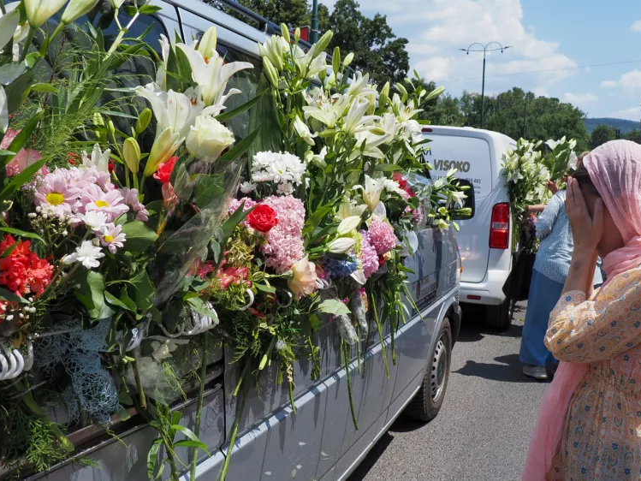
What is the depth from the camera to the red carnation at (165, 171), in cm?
169.9
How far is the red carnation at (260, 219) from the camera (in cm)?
215.8
